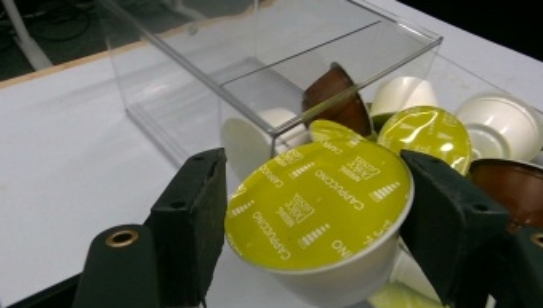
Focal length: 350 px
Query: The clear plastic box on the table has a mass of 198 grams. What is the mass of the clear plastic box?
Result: The clear plastic box has a mass of 198 grams.
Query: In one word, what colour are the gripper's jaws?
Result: Black
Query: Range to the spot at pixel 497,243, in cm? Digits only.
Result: 7
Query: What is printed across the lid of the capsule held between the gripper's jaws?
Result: The lid has a repeating pattern of white lettering and small logos, including the word "CAPPUCCINO".
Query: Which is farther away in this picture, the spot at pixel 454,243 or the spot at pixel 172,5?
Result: spot at pixel 172,5
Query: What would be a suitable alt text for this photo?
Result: A black gripper holds a coffee capsule above a pale table, with more capsules and a clear plastic box behind it.
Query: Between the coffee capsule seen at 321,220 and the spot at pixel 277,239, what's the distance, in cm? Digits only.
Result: 1
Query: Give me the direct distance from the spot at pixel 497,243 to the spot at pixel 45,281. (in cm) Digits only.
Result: 26
